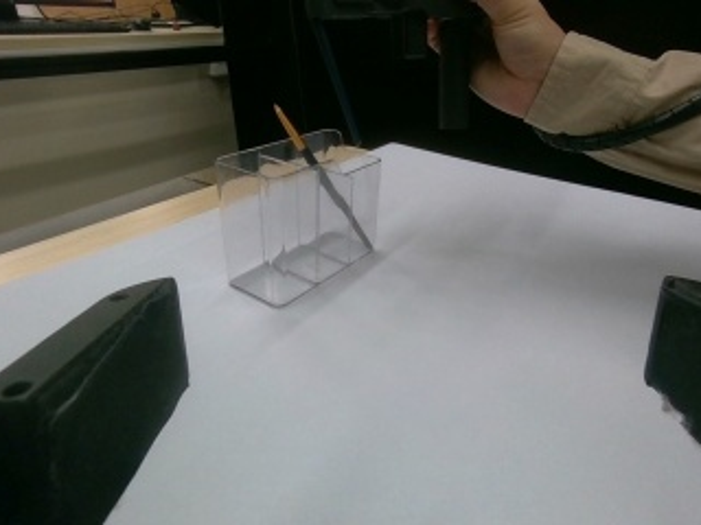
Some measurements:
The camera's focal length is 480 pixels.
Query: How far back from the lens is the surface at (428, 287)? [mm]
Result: 382 mm
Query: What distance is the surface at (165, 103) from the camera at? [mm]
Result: 1690 mm
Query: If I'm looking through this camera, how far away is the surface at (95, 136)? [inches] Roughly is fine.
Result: 60 in
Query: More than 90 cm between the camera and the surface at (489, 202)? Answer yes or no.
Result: no
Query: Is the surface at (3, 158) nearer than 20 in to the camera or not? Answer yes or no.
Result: no
